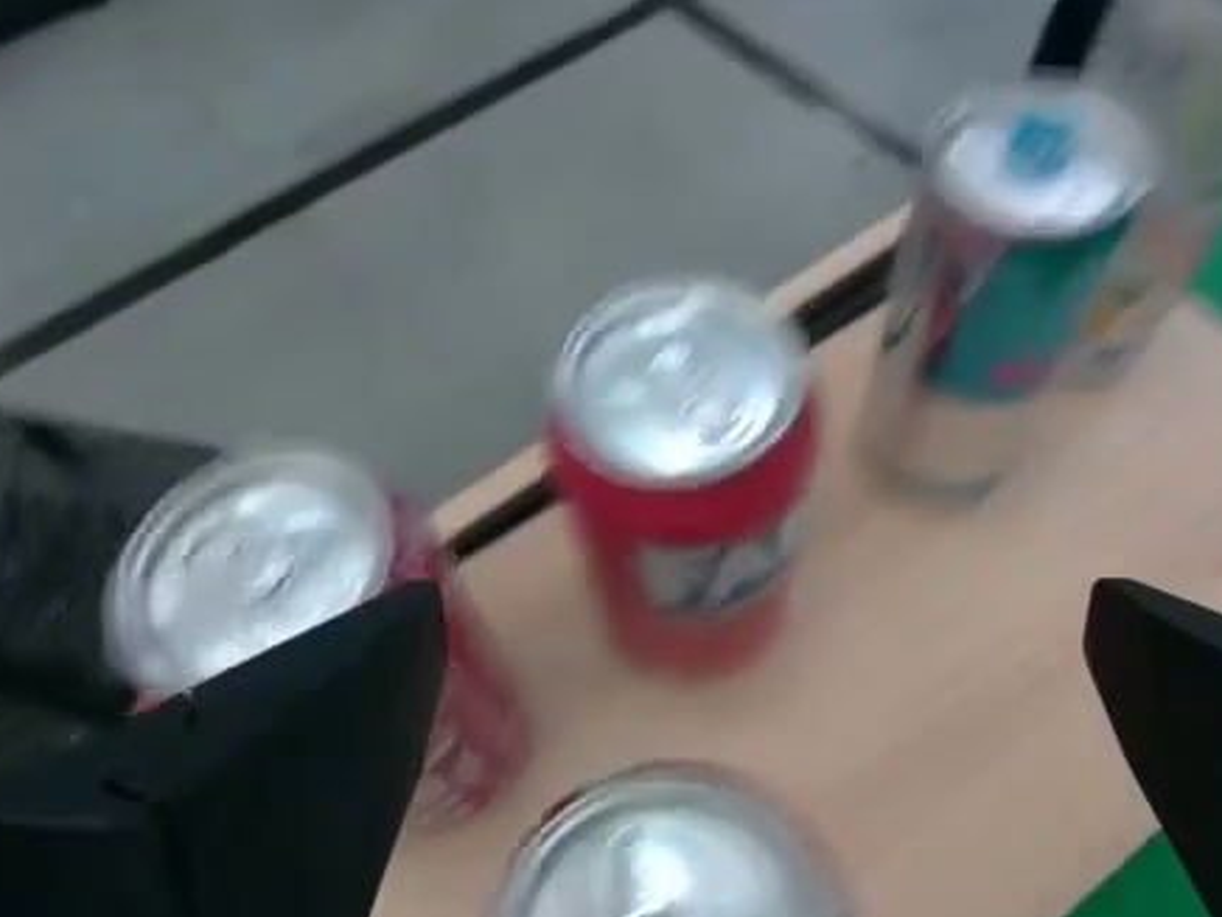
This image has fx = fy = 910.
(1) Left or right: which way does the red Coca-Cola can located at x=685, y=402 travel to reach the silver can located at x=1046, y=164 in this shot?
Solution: Right.
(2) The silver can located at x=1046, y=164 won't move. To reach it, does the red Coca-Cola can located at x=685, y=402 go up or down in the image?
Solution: Up.
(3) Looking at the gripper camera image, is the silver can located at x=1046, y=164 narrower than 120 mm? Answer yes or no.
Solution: Yes.
